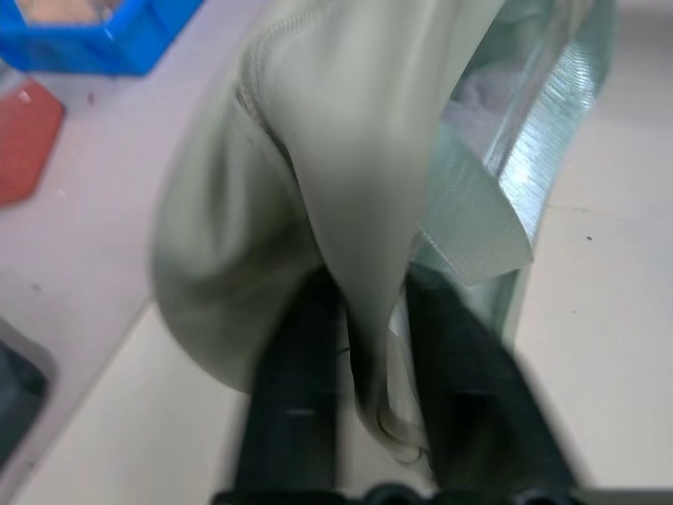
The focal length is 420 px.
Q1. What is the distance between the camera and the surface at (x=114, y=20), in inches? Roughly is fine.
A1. About 14 inches

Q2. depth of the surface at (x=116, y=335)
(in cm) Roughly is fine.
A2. About 27 centimetres

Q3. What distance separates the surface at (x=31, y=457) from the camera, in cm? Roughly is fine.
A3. About 25 centimetres

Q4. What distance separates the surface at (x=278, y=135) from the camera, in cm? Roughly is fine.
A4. About 7 centimetres

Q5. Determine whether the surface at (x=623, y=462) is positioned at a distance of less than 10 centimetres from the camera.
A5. No

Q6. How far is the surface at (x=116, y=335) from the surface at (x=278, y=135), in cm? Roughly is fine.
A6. About 25 centimetres

